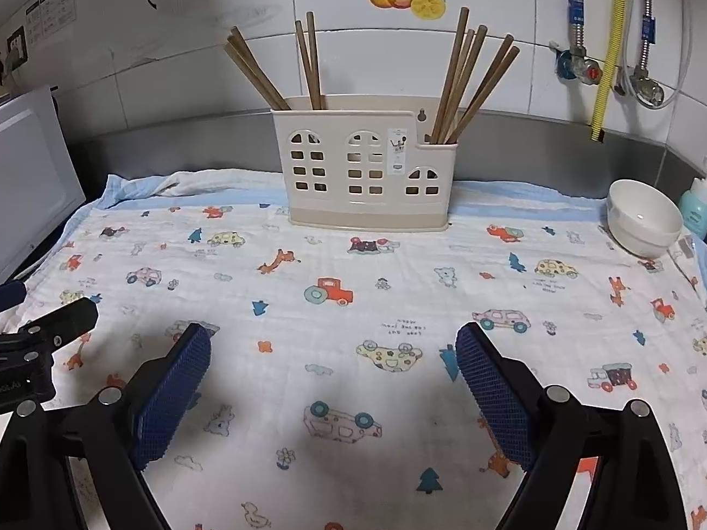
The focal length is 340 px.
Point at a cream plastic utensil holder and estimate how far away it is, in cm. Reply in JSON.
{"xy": [360, 167], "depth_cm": 34.6}
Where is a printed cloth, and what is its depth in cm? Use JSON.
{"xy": [332, 439], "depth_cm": 19.8}
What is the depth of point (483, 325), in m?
0.263
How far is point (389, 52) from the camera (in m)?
0.393
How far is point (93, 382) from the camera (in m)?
0.227
